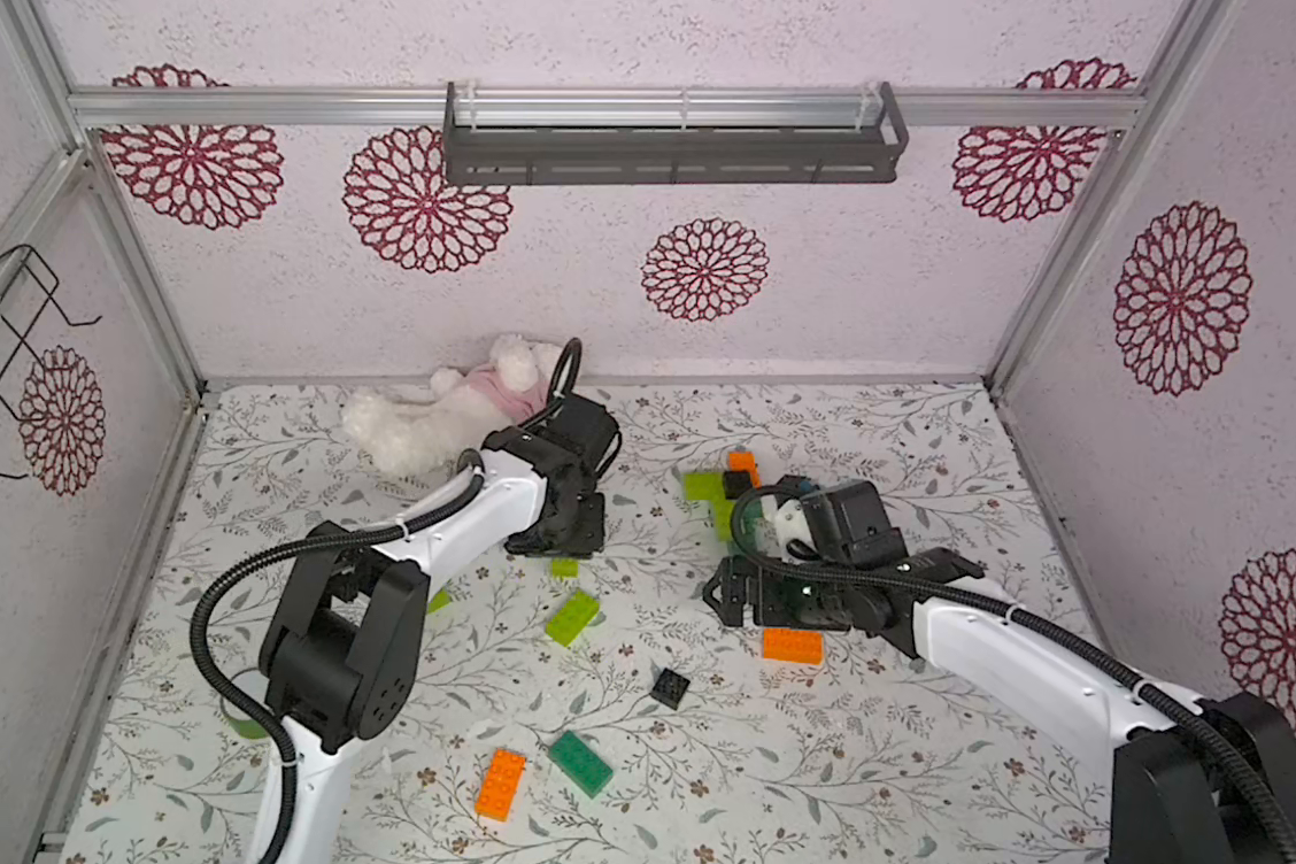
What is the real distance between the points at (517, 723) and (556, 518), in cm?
25.1
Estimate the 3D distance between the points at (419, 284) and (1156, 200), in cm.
88.7
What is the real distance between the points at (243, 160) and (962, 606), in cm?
90.2
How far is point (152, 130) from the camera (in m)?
0.979
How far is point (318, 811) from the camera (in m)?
0.610
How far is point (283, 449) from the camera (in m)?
1.158
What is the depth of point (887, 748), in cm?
89.8
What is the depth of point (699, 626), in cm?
99.1
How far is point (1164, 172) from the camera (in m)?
0.964
